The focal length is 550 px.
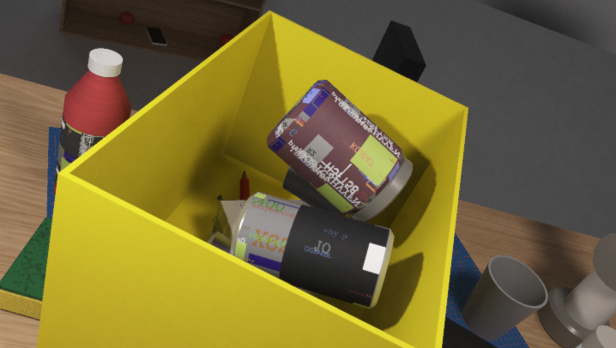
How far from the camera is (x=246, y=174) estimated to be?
0.757 meters

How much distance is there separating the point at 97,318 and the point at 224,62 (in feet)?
0.897

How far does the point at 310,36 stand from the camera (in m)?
0.649

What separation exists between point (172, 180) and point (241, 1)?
1.962 metres

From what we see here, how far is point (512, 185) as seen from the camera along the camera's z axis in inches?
105.09

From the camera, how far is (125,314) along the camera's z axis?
396mm

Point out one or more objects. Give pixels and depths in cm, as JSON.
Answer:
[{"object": "cup", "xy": [496, 305], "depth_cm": 64.4}, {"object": "can", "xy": [313, 249], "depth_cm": 42.5}, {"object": "jar", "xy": [341, 153], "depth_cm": 50.6}]

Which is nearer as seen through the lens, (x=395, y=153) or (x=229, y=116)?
(x=395, y=153)

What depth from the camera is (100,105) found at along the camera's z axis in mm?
539

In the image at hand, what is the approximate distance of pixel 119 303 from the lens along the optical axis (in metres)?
0.392

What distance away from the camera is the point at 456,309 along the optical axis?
0.706 meters

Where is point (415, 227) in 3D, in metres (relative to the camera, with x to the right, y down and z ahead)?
(0.114, 0.056, 0.583)

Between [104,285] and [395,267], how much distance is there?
0.308 meters

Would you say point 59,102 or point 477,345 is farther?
point 59,102

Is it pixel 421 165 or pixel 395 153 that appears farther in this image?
pixel 421 165

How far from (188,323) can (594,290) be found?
0.546m

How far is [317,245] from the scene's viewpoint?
0.425 meters

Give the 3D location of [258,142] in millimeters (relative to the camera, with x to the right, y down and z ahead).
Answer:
(-66, -42, 748)
